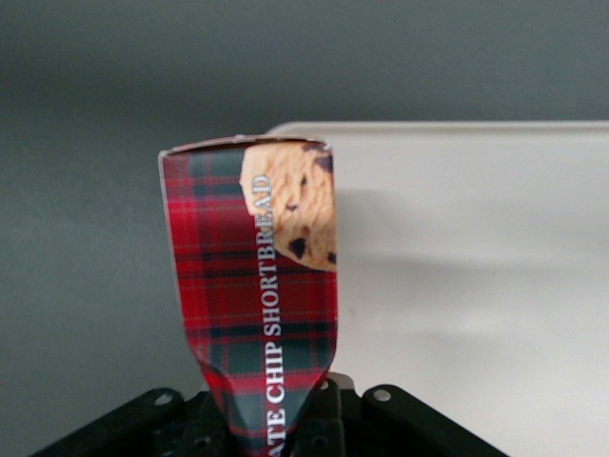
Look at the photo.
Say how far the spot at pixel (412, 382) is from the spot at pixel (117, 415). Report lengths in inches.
7.1 inches or so.

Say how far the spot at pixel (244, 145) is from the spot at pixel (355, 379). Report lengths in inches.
7.5 inches or so.

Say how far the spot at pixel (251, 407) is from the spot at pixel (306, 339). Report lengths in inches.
0.8 inches or so.

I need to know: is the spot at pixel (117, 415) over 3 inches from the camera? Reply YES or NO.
YES

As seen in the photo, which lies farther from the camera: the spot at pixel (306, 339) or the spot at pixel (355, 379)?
I'd go with the spot at pixel (355, 379).

